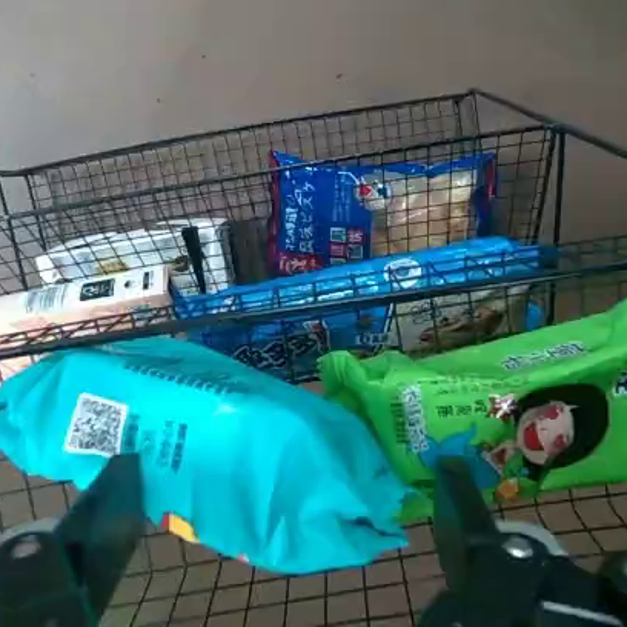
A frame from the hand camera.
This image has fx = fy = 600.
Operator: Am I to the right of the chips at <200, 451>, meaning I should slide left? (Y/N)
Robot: Y
